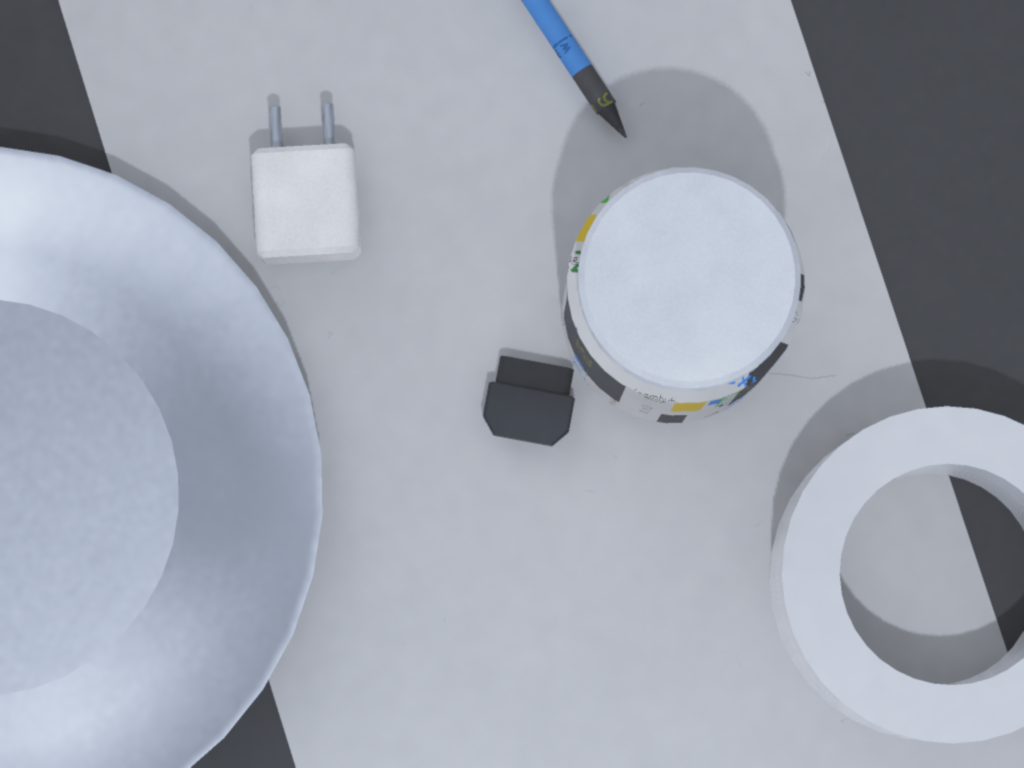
Prompt: Tell me the distance from the viewpoint to the jar at (681, 294).
Response: The distance between the lens and the jar at (681, 294) is 102 cm.

Prompt: Tell me the distance from the viewpoint to the spot at pixel (778, 476).
Response: The distance between the lens and the spot at pixel (778, 476) is 112 cm.

Prompt: Tell me the distance from the viewpoint to the plug at (305, 197).
Response: The distance between the lens and the plug at (305, 197) is 111 cm.

Prompt: Tell me the distance from the viewpoint to the spot at pixel (486, 586).
Response: The distance between the lens and the spot at pixel (486, 586) is 112 cm.

Prompt: Tell me the distance from the viewpoint to the spot at pixel (393, 380).
Response: The distance between the lens and the spot at pixel (393, 380) is 113 cm.

Prompt: Tell me the distance from the viewpoint to the spot at pixel (622, 392).
Response: The distance between the lens and the spot at pixel (622, 392) is 106 cm.

Prompt: How far back from the lens is the spot at pixel (746, 187)?
Response: The estimated depth of the spot at pixel (746, 187) from the camera is 103 cm.

